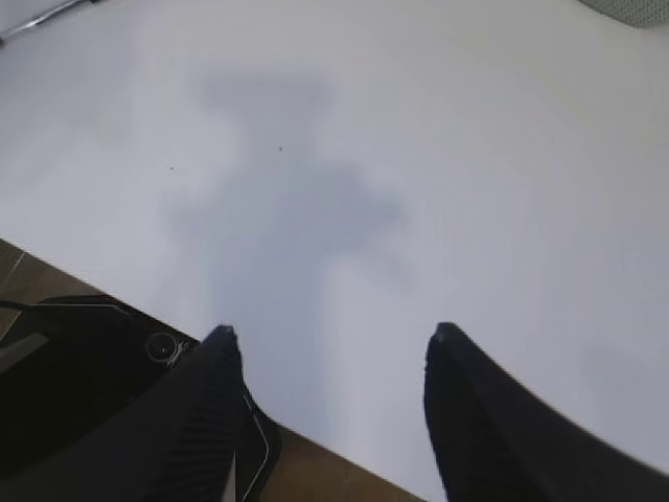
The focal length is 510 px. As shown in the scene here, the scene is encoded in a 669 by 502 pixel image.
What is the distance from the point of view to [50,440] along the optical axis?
476 millimetres

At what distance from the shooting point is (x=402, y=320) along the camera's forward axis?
1.247ft

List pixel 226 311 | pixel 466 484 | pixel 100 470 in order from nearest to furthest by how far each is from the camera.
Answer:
pixel 100 470, pixel 466 484, pixel 226 311

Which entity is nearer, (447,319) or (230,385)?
(230,385)

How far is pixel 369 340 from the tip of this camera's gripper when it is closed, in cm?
26.2

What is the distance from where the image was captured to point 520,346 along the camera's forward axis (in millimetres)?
381

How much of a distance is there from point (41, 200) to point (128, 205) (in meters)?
0.062

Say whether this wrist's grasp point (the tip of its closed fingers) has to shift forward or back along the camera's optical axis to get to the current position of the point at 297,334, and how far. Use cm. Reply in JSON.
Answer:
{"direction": "forward", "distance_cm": 25.3}

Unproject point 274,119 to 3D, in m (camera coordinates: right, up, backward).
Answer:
(-0.049, 0.088, -0.404)

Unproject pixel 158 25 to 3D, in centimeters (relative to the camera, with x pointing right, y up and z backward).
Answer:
(-14.3, 16.5, -41.4)

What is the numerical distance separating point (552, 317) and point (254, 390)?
226 mm

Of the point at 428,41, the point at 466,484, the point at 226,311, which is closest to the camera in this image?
the point at 466,484

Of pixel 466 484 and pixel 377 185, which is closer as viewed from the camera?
pixel 466 484

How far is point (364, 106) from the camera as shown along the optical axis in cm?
41.0

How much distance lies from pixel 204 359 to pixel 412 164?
326mm

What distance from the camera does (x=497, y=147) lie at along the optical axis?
41.0 cm

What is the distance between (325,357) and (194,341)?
102mm

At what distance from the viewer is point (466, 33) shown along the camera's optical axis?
1.404 feet

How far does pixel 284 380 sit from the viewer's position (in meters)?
0.368

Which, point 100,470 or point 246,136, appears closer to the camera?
point 100,470

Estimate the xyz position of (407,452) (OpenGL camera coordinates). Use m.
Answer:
(0.050, -0.156, -0.364)

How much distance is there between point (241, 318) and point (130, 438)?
30.5 centimetres

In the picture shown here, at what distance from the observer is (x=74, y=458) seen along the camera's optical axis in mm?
69

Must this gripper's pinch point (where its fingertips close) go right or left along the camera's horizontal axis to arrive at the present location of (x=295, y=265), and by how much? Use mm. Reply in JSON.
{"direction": "left", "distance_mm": 30}

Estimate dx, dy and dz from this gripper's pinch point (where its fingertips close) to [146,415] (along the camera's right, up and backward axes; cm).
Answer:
(-2.8, -0.3, 4.1)

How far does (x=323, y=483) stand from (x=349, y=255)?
2.731 ft

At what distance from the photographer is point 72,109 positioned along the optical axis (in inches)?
15.61
